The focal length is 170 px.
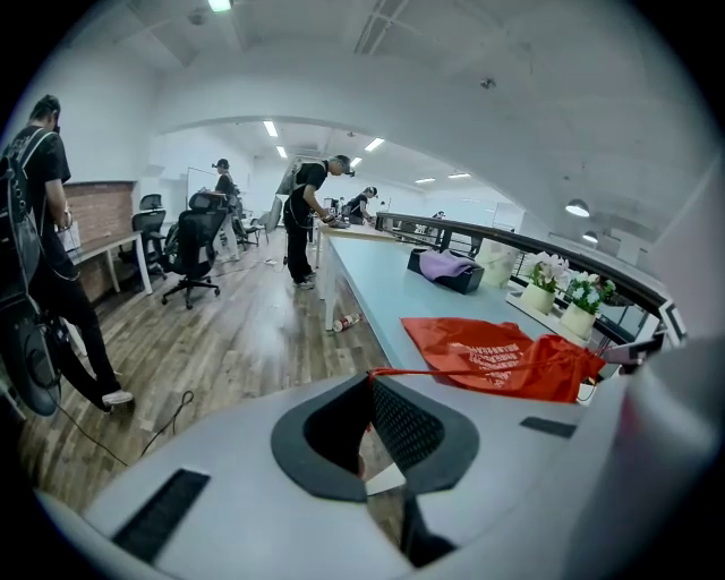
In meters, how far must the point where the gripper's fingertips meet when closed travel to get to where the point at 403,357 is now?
0.135

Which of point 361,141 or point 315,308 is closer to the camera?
point 315,308

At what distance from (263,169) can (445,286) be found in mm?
6303

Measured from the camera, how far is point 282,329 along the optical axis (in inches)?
50.80

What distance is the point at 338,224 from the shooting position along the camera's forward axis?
5.867ft

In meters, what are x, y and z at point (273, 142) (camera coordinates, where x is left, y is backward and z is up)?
(2.500, -3.527, 4.028)

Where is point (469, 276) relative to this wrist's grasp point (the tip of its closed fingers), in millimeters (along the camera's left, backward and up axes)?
(-311, -362, 87)

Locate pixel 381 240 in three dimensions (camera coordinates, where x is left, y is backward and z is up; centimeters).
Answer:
(-16.5, -164.5, 46.7)

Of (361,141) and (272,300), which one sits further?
(361,141)

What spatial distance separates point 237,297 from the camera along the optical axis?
62.08 inches

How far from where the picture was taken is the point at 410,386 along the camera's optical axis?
0.275ft

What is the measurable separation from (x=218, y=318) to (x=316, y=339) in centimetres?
92.0

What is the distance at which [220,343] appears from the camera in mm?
994

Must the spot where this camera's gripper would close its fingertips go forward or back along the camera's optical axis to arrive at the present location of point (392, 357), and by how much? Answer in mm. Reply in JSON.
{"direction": "forward", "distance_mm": 132}

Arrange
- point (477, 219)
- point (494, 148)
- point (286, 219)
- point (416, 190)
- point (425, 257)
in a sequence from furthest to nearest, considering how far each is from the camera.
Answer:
point (416, 190) > point (477, 219) > point (494, 148) > point (286, 219) > point (425, 257)

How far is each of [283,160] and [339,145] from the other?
189.7 centimetres

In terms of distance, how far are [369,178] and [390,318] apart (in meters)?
5.863

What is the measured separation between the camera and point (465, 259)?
50.1cm

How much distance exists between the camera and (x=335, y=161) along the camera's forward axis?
5.096 feet

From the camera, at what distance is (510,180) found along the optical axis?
247.0 centimetres

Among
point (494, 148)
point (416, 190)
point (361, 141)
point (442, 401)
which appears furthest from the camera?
point (416, 190)

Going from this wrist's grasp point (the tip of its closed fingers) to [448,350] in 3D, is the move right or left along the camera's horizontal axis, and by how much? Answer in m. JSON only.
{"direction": "right", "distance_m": 0.108}

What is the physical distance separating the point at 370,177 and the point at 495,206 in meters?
3.948

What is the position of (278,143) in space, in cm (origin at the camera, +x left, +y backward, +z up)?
(240.7, -362.4, 405.0)

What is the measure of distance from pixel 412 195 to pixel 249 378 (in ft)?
20.585

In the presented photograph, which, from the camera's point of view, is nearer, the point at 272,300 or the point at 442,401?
the point at 442,401

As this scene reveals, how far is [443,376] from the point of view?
0.167 m
